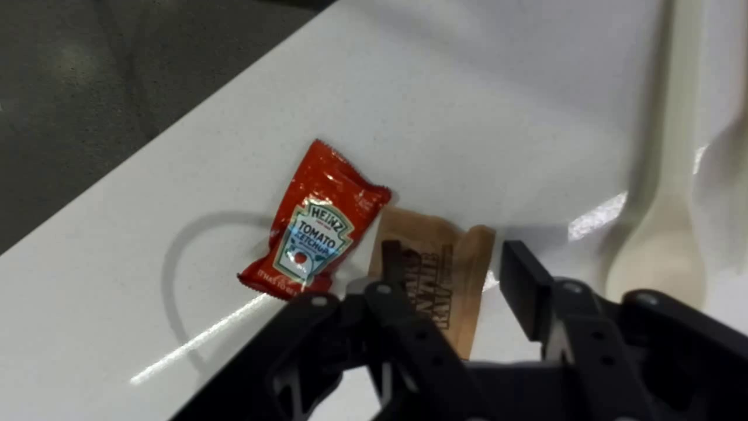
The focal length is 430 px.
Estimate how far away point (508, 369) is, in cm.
9.5
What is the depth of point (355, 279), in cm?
19.2
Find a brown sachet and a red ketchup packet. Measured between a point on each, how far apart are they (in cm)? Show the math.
Brown sachet: at (445, 252), depth: about 18.2 cm
Red ketchup packet: at (333, 202), depth: about 18.1 cm
Gap in the image plane: about 5.2 cm
Depth gap = 18.2 - 18.1 = 0.1 cm
Distance = sqrt(gap in the image plane^2 + depth gap^2) = sqrt(5.2^2 + 0.1^2) = 5.2 cm
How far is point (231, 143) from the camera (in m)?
0.187
